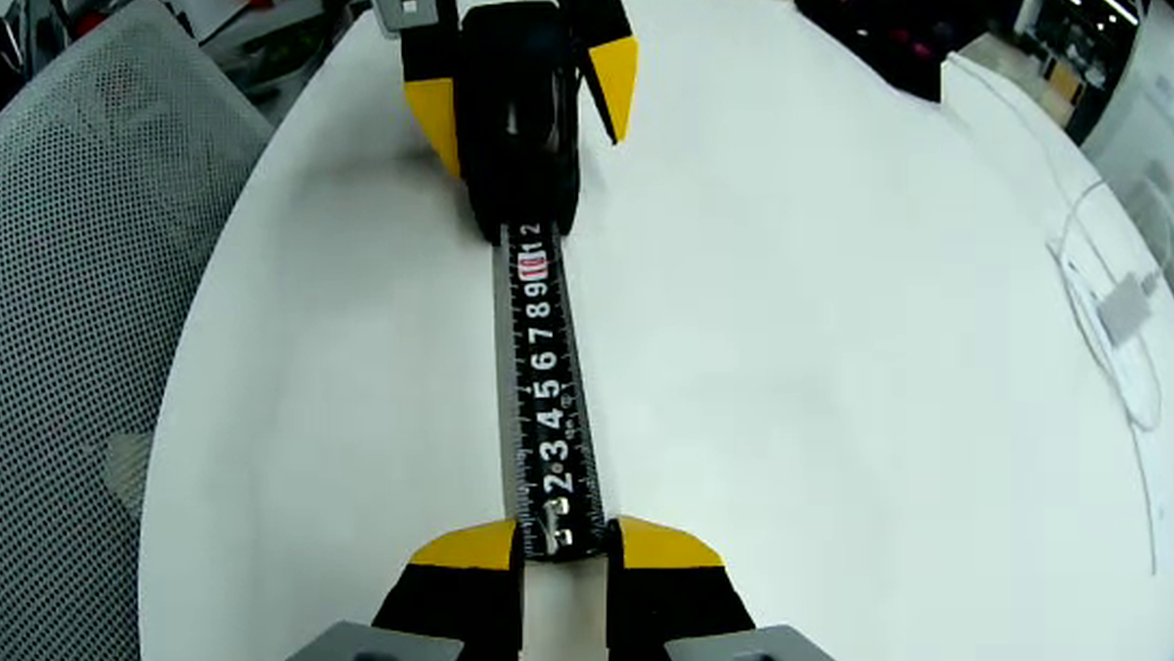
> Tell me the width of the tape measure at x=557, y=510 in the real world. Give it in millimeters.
About 23 mm across.
